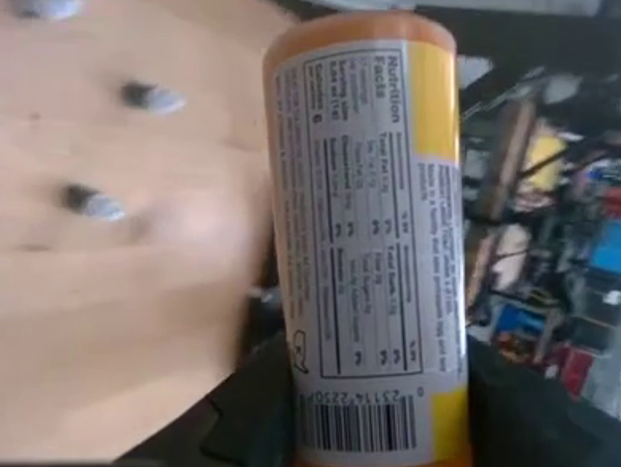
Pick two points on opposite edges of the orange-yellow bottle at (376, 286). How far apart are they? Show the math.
True size ≈ 3.0 cm
Edges: (283, 293), (462, 281)
Size in pixels = sqrt((462 - 283)^2 + (293 - 281)^2) = 179 px
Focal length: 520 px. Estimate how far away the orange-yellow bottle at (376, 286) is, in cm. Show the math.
Depth = focal length * true size / size in pixels = 520 * 3.0 / 179 = 8.7 cm
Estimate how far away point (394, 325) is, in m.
0.081
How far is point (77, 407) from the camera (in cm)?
43.9
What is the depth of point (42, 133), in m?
0.341
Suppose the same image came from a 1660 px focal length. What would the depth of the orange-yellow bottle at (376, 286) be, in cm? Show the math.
Depth = focal length * true size / size in pixels = 1660 * 3.0 / 179 = 27.8 cm
